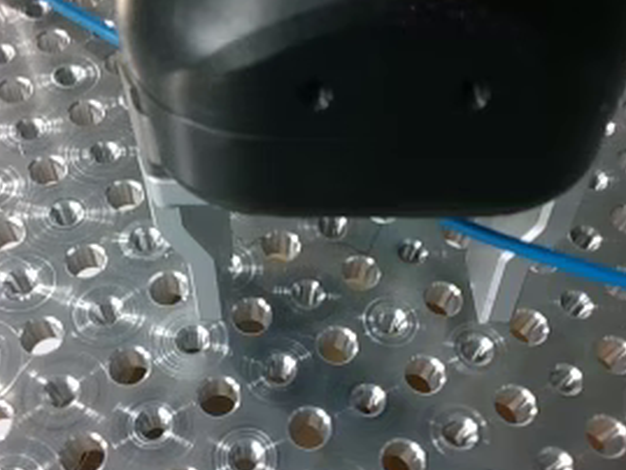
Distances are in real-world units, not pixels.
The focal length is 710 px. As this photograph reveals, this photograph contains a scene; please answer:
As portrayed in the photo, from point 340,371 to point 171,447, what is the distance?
39mm

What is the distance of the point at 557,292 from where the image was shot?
16.9 cm

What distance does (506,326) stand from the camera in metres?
0.162

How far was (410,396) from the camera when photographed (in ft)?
0.495

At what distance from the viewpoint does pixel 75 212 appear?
0.168 metres

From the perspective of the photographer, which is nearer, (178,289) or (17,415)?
(17,415)

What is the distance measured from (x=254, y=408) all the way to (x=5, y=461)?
0.162 feet

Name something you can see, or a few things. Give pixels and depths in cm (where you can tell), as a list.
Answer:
- perforated table (33, 350): 14.9 cm
- cable (615, 278)

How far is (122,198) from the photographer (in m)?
0.173

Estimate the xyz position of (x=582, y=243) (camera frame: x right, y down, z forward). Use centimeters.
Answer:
(6.8, 0.2, 18.0)

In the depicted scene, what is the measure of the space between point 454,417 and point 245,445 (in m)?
0.045

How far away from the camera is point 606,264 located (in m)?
0.175

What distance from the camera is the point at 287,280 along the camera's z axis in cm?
16.4

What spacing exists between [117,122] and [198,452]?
0.090 m

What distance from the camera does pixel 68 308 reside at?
0.506 feet

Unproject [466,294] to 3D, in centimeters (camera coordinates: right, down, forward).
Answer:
(3.6, 1.4, 16.6)
